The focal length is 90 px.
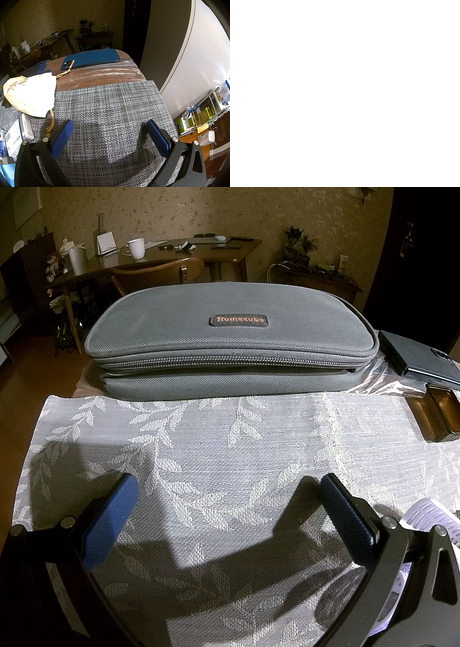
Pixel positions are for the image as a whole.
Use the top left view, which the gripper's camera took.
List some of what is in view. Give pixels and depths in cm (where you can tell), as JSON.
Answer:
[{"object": "cream drawstring pouch", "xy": [31, 93]}, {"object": "grey woven placemat", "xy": [112, 109], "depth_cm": 12.3}, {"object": "white medicine box", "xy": [18, 133]}, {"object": "blue phone", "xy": [92, 58], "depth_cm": 19.1}]

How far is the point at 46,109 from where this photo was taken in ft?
0.381

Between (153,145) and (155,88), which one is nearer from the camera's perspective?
(153,145)

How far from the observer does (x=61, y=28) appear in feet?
3.392

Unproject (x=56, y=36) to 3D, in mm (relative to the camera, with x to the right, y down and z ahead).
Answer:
(-780, -863, 866)

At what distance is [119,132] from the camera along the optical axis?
105mm

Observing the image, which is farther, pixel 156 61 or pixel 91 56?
pixel 156 61

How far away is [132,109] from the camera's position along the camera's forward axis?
12.3 centimetres

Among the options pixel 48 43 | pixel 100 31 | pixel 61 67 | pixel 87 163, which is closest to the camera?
pixel 87 163

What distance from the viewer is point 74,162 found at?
0.079m

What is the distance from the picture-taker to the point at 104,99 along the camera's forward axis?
0.434ft

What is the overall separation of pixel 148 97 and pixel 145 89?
0.017 m

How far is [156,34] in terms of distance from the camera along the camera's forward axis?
1.095 ft

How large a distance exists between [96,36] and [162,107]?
133.7 cm

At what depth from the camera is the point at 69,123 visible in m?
0.095

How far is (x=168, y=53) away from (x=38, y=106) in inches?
17.64

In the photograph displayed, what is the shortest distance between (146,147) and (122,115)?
0.183 feet

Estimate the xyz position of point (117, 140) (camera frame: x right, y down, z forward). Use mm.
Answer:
(9, 53, 99)
